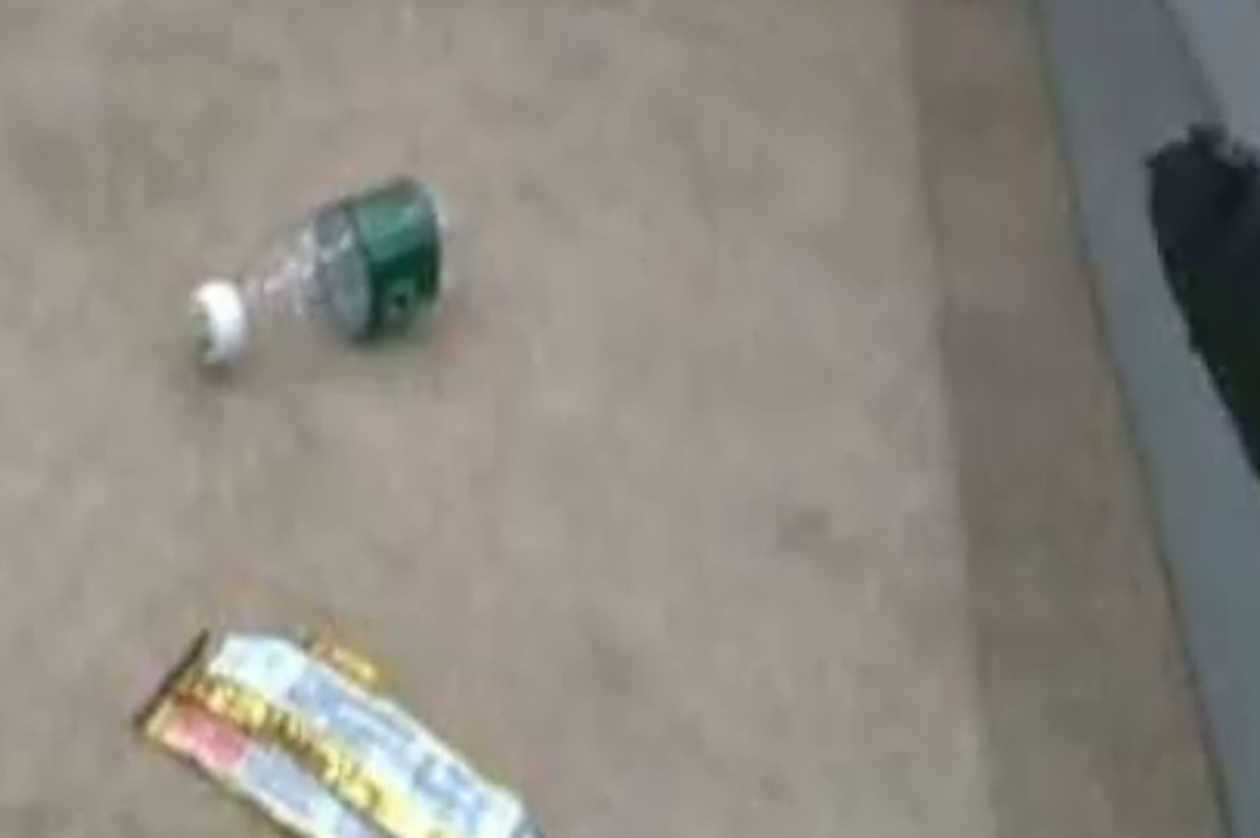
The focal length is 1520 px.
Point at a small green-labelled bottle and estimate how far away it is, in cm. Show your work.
Position in the image: (355, 265)
Opposite edges: (193, 333), (443, 239)
Span in the image = √((443 - 193)² + (333 - 239)²) = 267 px
Real span ≈ 15.5 cm
Depth = focal length × real span / span in the image = 1520 × 15.5 / 267 = 88.2 cm
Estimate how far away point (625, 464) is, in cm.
86.4
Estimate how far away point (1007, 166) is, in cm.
125.3
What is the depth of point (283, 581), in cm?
74.1
